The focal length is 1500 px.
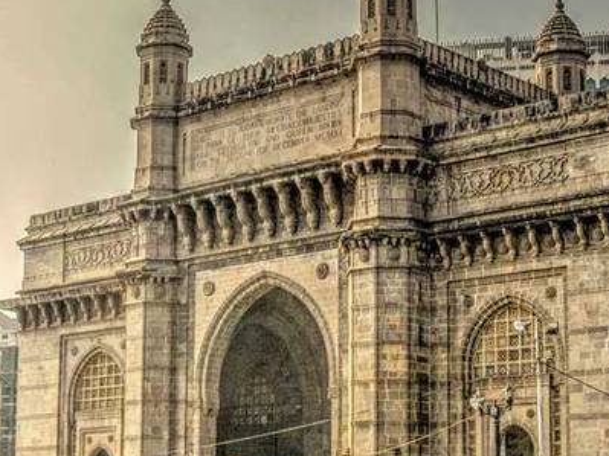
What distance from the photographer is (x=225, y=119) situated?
45.1 meters

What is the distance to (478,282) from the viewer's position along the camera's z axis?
128 feet

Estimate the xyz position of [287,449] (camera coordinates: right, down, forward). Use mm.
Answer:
(-485, 6532, 44039)

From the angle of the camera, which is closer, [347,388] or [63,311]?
[347,388]

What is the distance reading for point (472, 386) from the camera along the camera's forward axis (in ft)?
128

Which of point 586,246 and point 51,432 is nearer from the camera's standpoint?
point 586,246

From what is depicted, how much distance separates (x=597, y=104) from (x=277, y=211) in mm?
10147

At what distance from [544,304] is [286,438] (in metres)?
10.1

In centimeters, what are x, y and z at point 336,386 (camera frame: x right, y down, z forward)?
(87, 432, 4074)

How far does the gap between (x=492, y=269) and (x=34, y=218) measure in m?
20.1

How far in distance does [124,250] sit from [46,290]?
383 centimetres

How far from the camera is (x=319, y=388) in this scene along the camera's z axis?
140ft

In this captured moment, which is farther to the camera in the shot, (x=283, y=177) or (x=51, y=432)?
(x=51, y=432)

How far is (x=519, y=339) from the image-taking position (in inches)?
1507

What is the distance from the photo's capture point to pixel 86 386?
50.4 metres

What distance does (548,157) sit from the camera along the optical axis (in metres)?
38.1

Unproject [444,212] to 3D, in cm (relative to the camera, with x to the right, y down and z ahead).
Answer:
(368, -39, 3996)

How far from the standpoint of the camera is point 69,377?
166 ft

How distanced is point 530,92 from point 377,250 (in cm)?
879

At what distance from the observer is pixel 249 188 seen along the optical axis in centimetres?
4332

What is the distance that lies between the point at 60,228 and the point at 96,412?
6.73m
